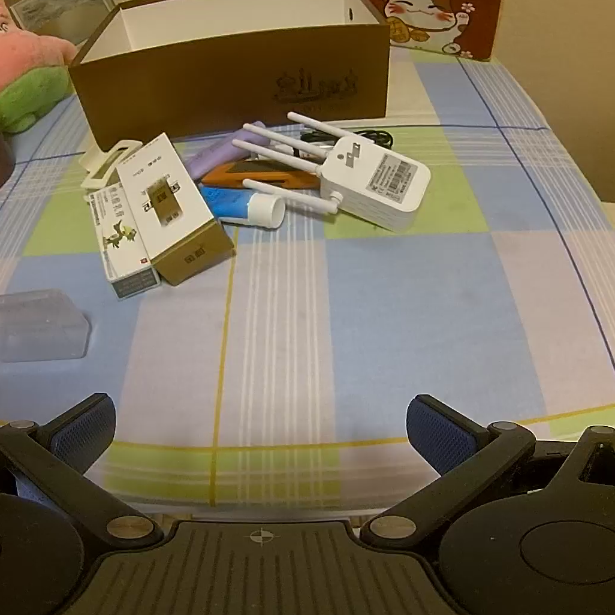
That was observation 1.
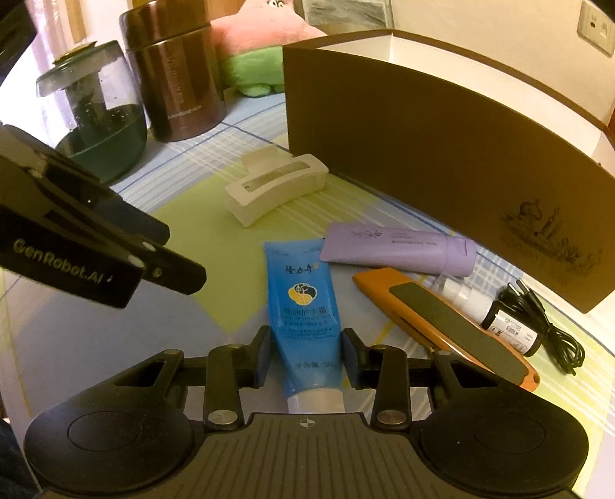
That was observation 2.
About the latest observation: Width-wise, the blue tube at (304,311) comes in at 0.04 meters.
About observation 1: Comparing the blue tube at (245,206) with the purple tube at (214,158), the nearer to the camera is the blue tube.
